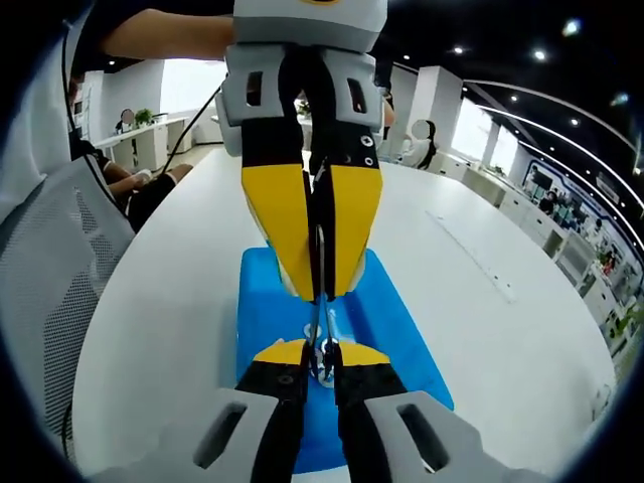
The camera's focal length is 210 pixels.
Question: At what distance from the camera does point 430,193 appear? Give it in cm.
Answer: approx. 59.8 cm

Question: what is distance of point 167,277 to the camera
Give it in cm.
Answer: approx. 19.0 cm

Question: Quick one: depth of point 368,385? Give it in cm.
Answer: approx. 6.5 cm

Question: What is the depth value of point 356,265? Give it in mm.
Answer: approx. 75 mm

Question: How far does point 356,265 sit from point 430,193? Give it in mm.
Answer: approx. 639 mm

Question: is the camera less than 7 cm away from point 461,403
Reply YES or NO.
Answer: NO

